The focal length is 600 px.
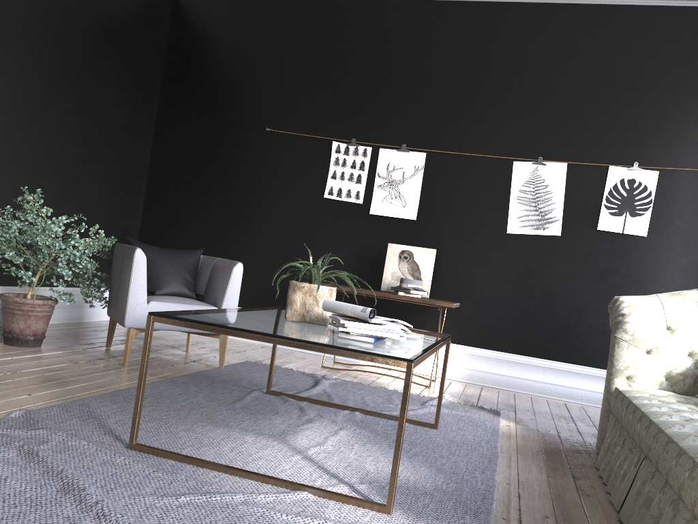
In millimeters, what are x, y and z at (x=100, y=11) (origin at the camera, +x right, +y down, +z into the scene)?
(-2249, -2377, 5471)

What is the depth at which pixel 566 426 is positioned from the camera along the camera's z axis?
4.20 meters

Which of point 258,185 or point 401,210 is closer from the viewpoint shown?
point 401,210

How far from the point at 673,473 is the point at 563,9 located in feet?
15.3

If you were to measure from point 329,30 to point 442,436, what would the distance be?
430cm

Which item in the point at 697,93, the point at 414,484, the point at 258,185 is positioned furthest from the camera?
the point at 258,185

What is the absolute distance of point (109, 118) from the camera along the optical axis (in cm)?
579

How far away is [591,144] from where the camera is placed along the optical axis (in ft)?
17.6

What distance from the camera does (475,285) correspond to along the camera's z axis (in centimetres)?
557

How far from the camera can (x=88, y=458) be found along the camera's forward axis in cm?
228

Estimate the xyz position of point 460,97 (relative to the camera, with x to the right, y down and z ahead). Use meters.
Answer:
(1.04, -1.66, 5.66)

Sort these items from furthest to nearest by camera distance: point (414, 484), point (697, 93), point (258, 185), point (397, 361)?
point (258, 185) > point (697, 93) > point (414, 484) > point (397, 361)

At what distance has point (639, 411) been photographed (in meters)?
2.74

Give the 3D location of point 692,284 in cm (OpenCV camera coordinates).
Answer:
(290, 9, 510)

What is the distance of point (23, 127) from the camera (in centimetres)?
483

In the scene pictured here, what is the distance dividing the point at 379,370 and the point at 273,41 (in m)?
3.48

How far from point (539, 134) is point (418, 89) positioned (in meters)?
1.21

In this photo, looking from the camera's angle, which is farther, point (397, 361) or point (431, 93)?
point (431, 93)

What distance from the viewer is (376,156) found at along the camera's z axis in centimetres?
585

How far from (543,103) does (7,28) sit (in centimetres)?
444

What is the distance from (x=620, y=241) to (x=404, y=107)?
2.32 metres

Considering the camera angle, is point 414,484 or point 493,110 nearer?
point 414,484

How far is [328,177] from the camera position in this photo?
19.6 ft
